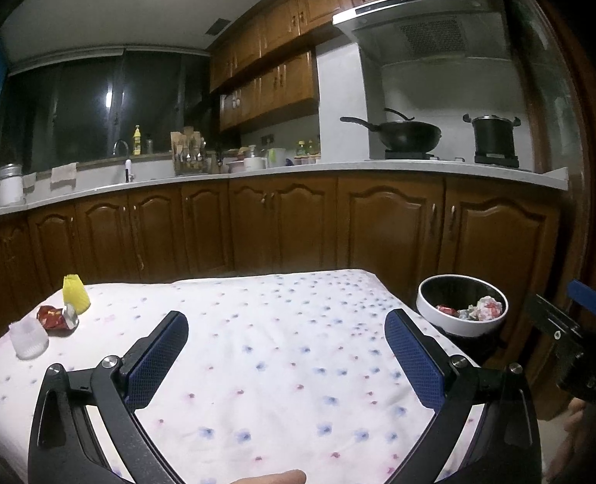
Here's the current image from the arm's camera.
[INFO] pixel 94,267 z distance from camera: 1015 millimeters
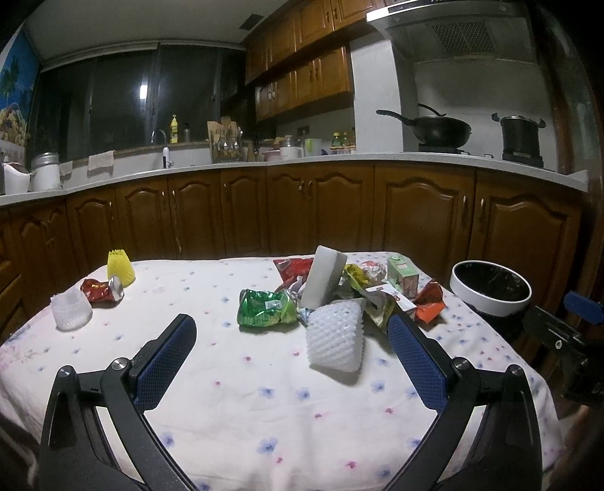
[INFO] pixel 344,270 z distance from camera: 315 millimeters
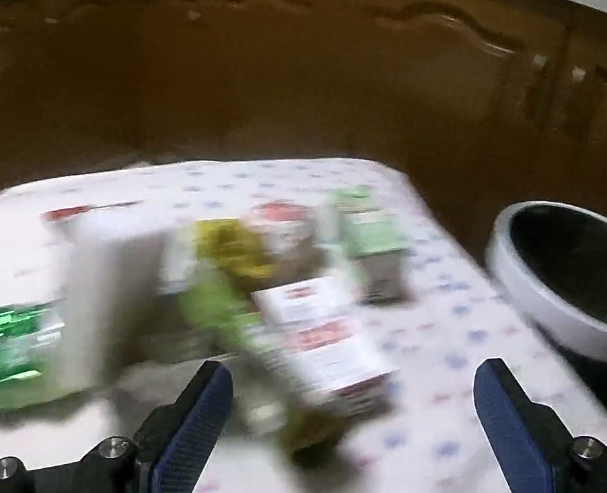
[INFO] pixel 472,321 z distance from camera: 278 millimeters
